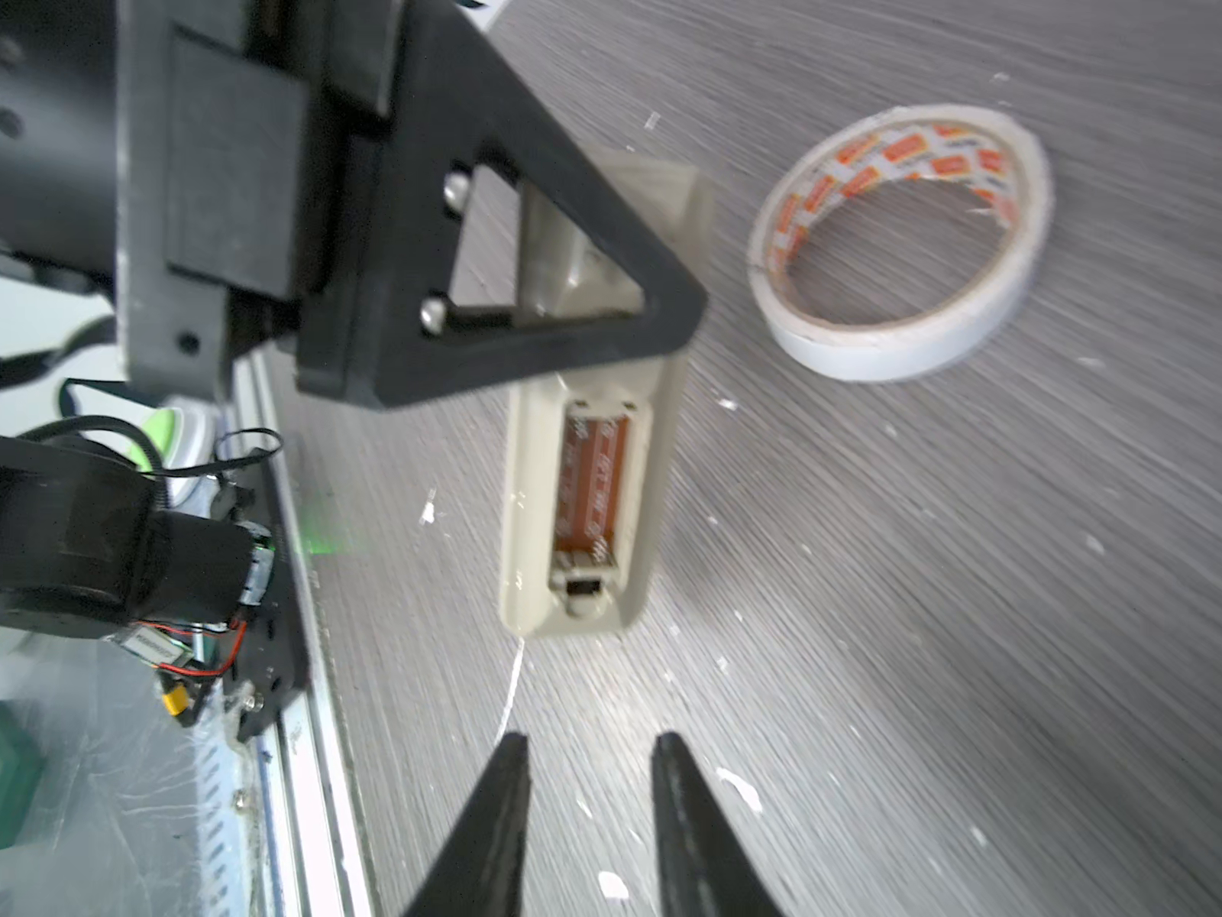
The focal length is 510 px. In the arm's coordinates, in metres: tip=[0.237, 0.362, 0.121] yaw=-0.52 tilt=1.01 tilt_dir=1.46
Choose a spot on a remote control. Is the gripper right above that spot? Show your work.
Remote control: pixel (583, 491)
Going straight down, the gripper lands at: (753, 735)
Offset right in the picture ≈ -0.016 m
Offset up in the picture ≈ 0.060 m
Picture right, in the arm's axes = (cos(yaw), sin(yaw)) = (cos(-0.52), sin(-0.52)) = (0.868, -0.497)
Picture up, in the arm's axes = (-sin(yaw), cos(yaw)) = (0.497, 0.868)
Move = offset right · picture right + offset up · picture up = -0.016 · (0.868, -0.497) + 0.060 · (0.497, 0.868) = (0.016, 0.060) m
Target = tip + move = (0.237, 0.362) + (0.016, 0.060) = (0.253, 0.422) m
Length of the move = √(0.016² + 0.060²) = 0.062 m
Lined up (within 0.02 m)? 0.062 ≥ 0.02, so no
